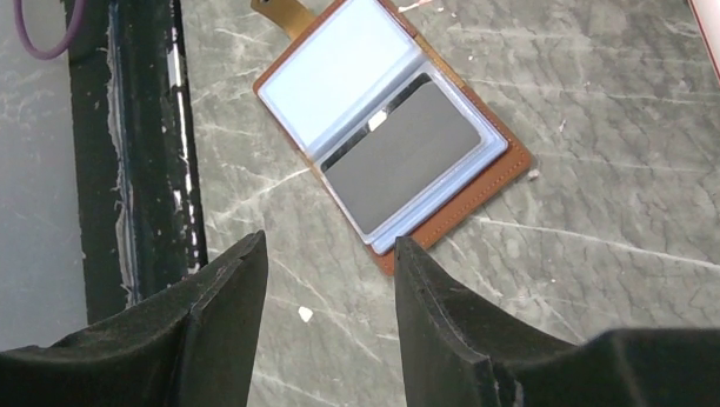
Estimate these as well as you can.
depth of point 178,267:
37.0 centimetres.
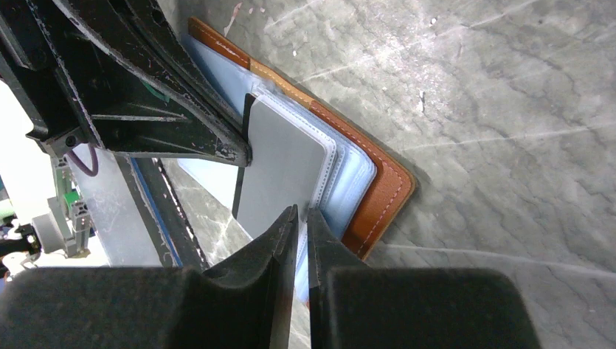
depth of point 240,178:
18.1 centimetres.
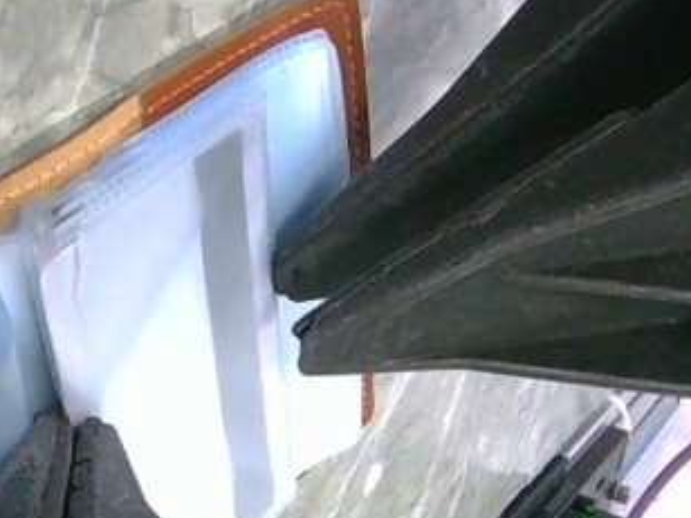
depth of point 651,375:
18.0 centimetres.
